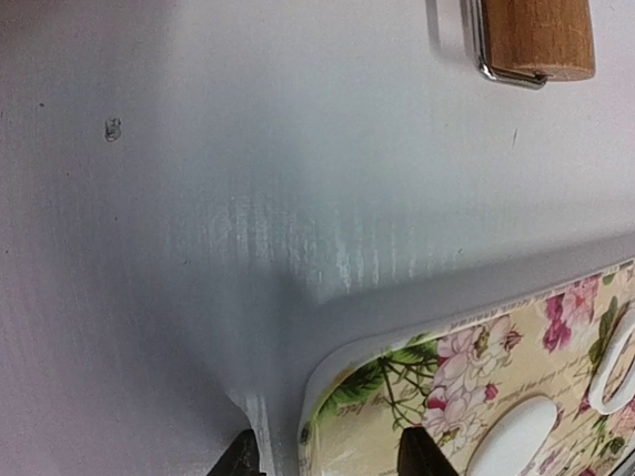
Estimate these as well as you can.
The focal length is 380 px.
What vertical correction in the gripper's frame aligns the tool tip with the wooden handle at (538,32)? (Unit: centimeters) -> 10.4 cm up
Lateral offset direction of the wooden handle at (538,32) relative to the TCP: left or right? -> Right
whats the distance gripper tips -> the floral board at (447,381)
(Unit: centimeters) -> 4.4 cm
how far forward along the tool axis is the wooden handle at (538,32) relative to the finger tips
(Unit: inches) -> 1.0 in
